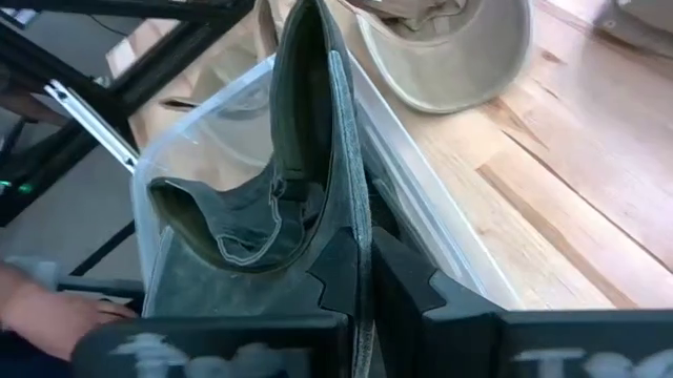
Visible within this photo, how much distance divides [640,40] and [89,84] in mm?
652

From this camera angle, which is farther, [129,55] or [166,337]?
[129,55]

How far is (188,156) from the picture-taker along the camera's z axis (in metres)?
0.281

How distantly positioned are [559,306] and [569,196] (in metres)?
0.089

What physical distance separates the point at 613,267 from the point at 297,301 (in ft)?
0.960

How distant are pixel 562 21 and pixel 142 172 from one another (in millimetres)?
409

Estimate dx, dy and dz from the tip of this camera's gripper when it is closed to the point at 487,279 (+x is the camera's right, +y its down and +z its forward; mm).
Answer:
(60, 24, 50)

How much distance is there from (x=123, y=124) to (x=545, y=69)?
1.887ft

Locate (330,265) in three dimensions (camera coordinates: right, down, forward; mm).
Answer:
(-1, 17, 78)

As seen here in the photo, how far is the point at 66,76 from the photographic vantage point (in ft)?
1.514

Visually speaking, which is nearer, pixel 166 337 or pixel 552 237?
pixel 166 337

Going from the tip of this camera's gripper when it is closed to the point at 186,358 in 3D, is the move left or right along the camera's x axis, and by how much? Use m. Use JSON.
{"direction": "left", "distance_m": 0.025}

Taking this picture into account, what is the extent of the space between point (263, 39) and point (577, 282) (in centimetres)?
41.6

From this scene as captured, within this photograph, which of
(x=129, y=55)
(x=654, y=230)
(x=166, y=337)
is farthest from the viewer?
(x=129, y=55)

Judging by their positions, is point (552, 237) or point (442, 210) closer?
point (442, 210)

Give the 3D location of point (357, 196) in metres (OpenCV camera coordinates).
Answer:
(0.006, 0.002, 0.097)

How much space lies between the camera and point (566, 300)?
25.9cm

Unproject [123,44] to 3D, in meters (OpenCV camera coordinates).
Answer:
(-0.397, -0.271, 0.631)

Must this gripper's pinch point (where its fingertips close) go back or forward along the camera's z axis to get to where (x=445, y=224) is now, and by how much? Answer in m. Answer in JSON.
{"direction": "forward", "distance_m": 0.065}

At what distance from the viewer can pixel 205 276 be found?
7.61 inches

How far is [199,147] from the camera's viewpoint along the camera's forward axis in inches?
11.18

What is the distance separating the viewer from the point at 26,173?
56.4cm

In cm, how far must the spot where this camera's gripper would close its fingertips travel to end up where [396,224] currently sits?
8.7

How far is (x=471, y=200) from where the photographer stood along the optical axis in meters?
0.310

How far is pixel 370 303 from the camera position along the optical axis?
9.2cm

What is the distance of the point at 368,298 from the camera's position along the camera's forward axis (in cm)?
9.1

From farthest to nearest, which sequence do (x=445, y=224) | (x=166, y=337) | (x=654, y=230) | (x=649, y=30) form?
(x=649, y=30) → (x=654, y=230) → (x=445, y=224) → (x=166, y=337)
